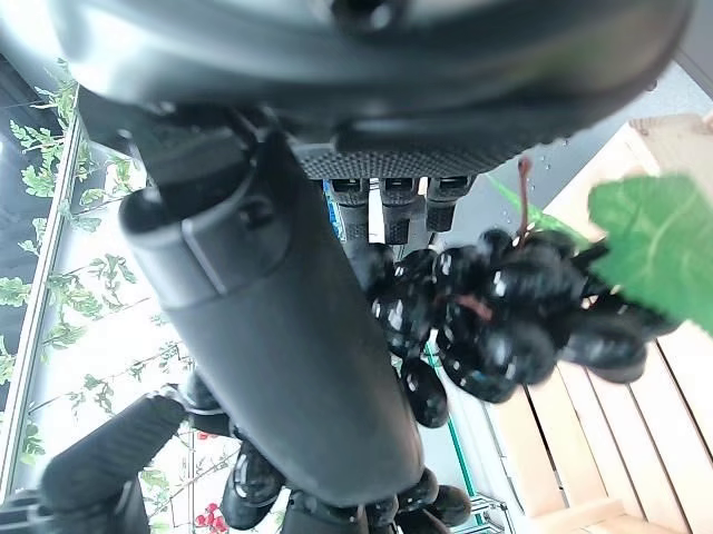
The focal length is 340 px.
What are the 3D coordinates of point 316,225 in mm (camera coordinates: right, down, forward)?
(-7, -9, 63)

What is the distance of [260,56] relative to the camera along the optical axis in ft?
0.135

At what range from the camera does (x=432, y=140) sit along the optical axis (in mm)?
61

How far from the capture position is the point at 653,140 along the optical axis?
24.9cm

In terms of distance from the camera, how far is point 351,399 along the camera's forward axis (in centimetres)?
8.1

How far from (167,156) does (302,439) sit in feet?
0.216

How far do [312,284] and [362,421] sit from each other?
0.143ft

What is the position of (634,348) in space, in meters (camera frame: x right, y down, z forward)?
(0.098, 0.027, 0.118)

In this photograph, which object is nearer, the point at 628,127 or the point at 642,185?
the point at 642,185

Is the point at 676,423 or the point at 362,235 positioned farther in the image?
the point at 676,423

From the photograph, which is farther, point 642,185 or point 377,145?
point 642,185

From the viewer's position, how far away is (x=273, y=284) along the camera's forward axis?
2.32 inches

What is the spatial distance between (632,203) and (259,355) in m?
0.167

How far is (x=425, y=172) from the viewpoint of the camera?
0.304ft

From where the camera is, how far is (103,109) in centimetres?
4.6

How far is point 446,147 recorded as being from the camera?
0.221ft

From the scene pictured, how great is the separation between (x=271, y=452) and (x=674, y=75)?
46.7 cm

